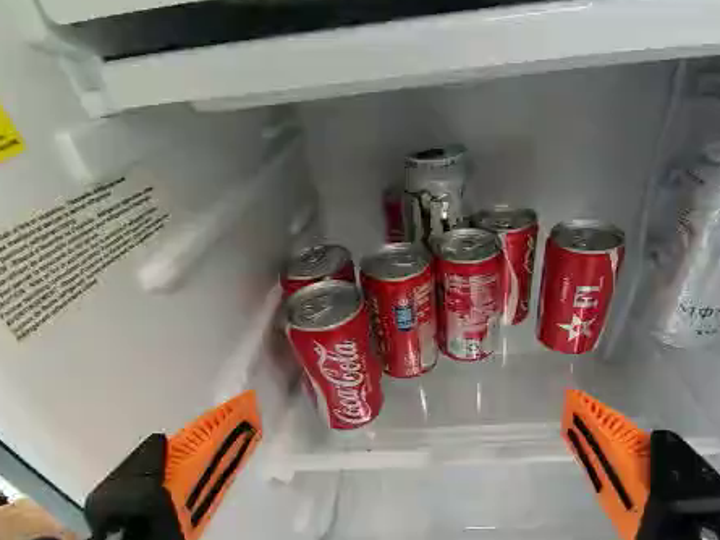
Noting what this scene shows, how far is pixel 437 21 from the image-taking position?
5.50 inches

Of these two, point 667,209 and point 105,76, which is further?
point 667,209

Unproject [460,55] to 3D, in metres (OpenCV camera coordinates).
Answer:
(0.037, -0.076, 0.144)

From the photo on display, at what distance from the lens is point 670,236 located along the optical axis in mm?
281

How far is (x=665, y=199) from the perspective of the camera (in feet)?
1.245

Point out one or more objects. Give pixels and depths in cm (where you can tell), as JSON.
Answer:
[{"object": "silver can", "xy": [436, 201], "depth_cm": 32.7}, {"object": "shelf", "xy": [521, 411]}]

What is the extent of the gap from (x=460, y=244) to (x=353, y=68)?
0.178m

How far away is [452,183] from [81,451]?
28.5cm

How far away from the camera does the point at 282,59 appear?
153mm

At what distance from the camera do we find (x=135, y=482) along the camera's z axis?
0.108 m

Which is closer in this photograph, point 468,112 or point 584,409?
point 584,409

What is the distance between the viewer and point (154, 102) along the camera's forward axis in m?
0.167

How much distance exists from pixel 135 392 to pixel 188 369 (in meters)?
0.037

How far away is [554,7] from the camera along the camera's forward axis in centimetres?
13.2

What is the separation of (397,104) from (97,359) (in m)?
0.349

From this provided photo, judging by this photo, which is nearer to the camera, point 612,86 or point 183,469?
point 183,469

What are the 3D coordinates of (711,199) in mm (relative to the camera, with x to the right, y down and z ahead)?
(239, -49, 241)

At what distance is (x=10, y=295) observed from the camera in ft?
0.441
